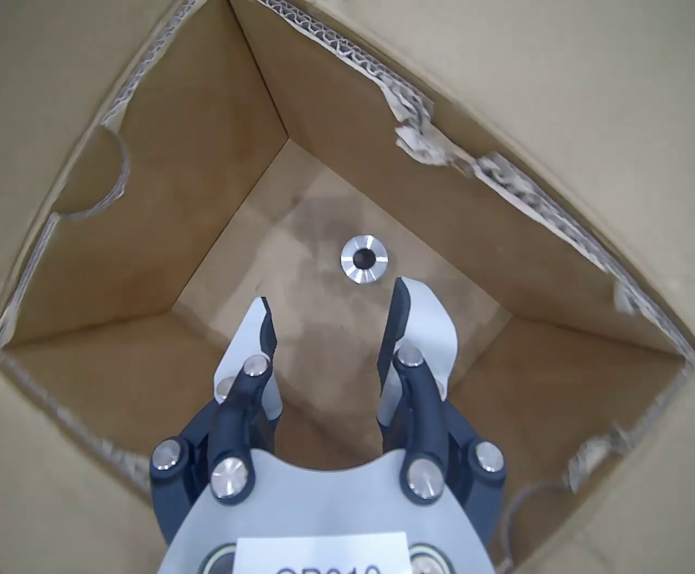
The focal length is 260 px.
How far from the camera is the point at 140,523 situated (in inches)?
4.94

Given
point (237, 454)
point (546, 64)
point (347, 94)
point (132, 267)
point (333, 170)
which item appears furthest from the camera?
point (333, 170)

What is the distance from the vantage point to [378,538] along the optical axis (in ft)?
0.17

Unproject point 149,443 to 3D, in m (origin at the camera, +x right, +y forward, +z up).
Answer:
(-0.111, 0.151, -0.091)

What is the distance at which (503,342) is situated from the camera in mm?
255

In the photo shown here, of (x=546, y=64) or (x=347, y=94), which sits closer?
(x=546, y=64)

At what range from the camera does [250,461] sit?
0.197 feet

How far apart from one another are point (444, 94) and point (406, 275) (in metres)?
0.18

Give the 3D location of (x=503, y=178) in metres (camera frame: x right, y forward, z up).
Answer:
(0.074, 0.113, 0.049)

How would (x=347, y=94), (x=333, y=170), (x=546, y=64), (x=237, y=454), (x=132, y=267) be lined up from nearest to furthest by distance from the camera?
(x=237, y=454) → (x=546, y=64) → (x=347, y=94) → (x=132, y=267) → (x=333, y=170)

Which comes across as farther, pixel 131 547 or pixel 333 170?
pixel 333 170

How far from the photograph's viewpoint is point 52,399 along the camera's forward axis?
0.443 feet

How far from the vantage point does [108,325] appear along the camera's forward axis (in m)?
0.21

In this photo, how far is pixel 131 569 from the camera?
0.13 meters

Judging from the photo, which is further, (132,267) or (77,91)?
(132,267)

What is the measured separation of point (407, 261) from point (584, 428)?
17.8 centimetres

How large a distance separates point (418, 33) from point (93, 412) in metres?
0.25

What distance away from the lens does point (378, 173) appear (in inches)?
7.73

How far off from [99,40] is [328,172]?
7.46 inches

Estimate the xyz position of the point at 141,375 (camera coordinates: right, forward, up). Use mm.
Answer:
(-144, 190, -64)

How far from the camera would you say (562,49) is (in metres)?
0.09

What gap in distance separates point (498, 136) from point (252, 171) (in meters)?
0.21

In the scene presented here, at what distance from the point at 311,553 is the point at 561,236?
14.5 centimetres
